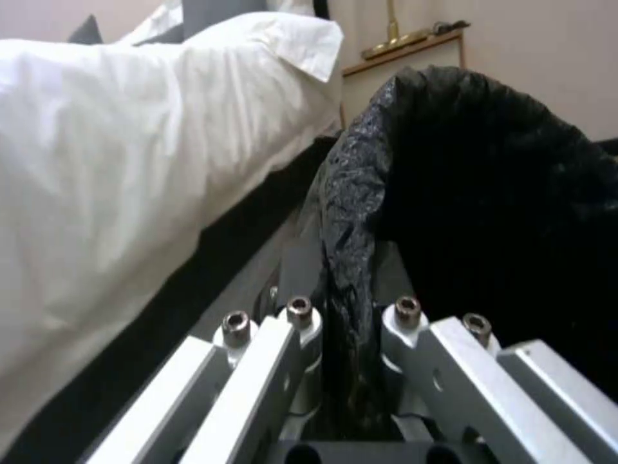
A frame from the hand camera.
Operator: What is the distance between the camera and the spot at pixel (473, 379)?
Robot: About 2.6 in.
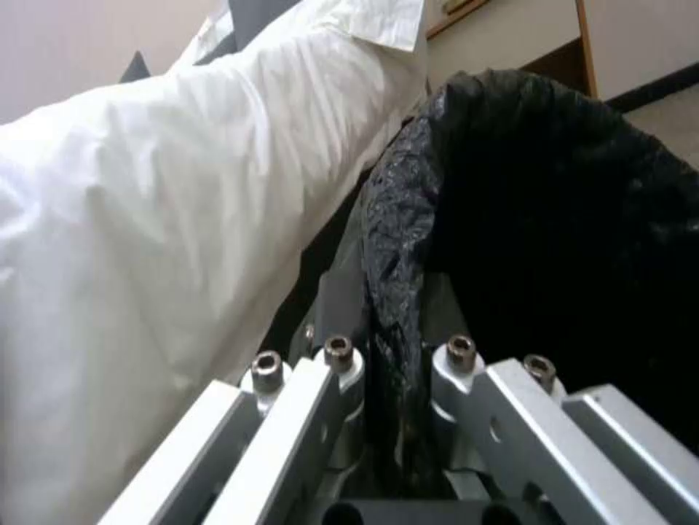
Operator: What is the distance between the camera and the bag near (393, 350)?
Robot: About 3.9 in.
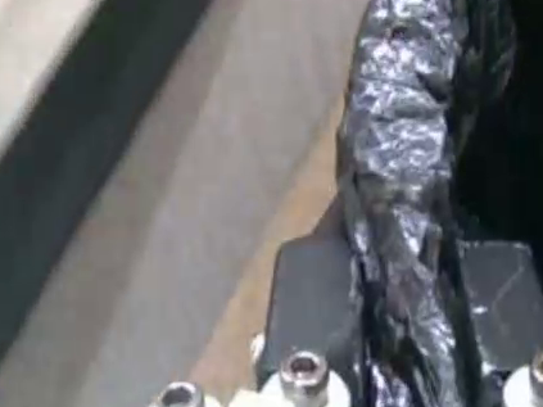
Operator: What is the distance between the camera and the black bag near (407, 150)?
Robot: About 4.1 in.
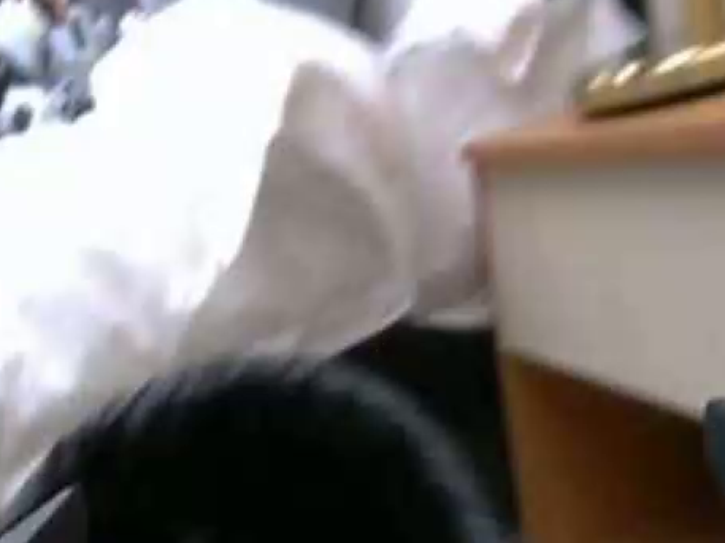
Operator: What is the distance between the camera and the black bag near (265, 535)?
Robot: About 15.1 in.
